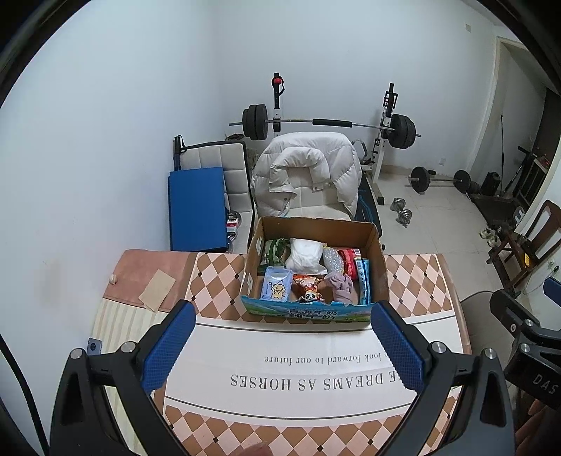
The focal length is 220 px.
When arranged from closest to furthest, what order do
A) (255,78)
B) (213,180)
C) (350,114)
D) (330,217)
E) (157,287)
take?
(157,287) → (213,180) → (330,217) → (255,78) → (350,114)

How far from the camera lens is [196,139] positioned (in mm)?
1201

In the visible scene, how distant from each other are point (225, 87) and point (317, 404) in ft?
7.056

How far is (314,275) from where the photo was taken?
561mm

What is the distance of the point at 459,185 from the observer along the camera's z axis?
1.948 m

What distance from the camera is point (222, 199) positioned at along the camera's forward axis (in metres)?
1.029

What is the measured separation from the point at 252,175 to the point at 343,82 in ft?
4.230

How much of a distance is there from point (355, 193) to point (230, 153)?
2.243 ft

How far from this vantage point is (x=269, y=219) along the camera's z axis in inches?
23.44

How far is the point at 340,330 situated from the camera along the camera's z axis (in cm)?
48.3

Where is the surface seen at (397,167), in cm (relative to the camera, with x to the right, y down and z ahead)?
(130.5, -78.9, 207.5)

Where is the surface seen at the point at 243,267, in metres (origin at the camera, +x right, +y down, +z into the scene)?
(-0.112, 0.088, 0.615)

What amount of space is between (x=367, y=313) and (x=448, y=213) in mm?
2042

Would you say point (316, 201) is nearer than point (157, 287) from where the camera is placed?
No

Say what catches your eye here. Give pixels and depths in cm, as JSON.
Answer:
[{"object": "brown cardboard box", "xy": [375, 241], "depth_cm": 54.2}]

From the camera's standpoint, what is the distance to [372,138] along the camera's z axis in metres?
1.855

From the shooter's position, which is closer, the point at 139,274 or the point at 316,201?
the point at 139,274

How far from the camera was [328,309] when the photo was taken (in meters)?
0.435
